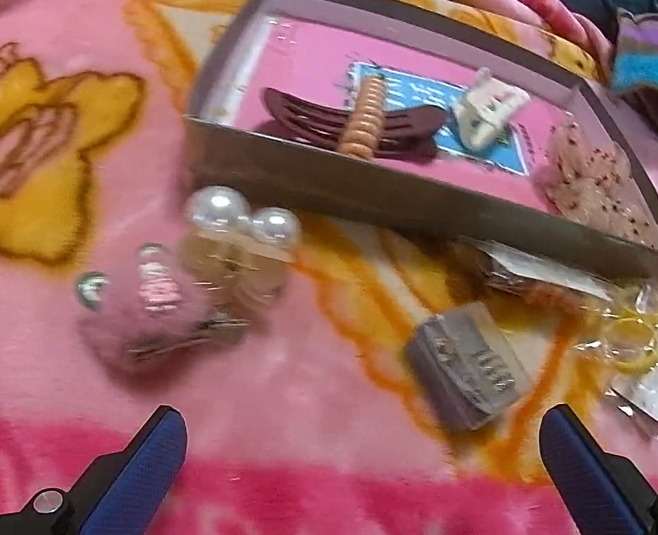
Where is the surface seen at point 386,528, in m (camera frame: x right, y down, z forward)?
(0.019, 0.089, 0.129)

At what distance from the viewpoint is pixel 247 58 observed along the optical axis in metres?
0.266

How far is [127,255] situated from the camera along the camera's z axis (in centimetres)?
16.6

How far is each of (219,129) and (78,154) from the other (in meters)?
0.088

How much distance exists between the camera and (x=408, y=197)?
188 millimetres

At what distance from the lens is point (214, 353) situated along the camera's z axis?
151 millimetres

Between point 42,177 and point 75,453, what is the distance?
0.129 metres

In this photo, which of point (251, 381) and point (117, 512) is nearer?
point (117, 512)

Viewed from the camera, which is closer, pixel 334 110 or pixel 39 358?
pixel 39 358

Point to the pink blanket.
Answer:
(7, 53)

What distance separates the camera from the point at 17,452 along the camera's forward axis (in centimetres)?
10.6

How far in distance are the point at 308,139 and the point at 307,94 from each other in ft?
0.184

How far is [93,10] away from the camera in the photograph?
269mm

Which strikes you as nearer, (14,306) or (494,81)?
(14,306)

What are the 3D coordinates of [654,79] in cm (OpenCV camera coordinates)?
(30.9, -19.0, 30.5)

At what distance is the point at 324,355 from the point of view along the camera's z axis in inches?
6.41

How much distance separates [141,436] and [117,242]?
10.2 centimetres

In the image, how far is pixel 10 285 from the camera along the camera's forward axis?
13.1 cm
